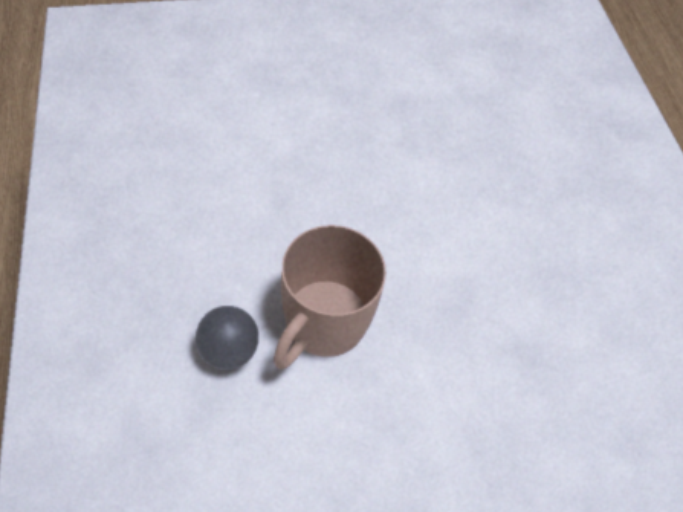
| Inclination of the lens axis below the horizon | 58° |
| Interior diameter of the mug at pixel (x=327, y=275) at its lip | 0.085m |
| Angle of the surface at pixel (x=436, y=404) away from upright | 90° |
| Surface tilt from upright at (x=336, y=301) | 90° |
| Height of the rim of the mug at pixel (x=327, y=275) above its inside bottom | 0.088m |
